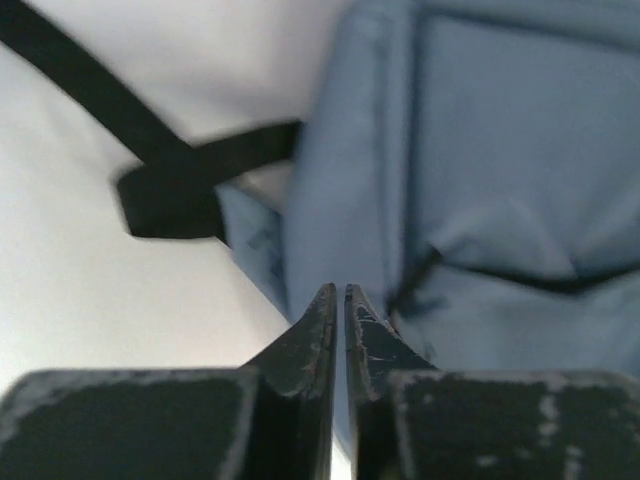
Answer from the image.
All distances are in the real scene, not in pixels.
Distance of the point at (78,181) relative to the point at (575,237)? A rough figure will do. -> roughly 12in
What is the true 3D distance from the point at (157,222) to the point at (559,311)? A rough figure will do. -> roughly 11in
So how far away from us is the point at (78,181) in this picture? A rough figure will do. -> roughly 10in
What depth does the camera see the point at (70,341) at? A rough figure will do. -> roughly 10in
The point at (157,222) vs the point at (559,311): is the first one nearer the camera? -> yes
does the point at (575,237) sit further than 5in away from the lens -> yes
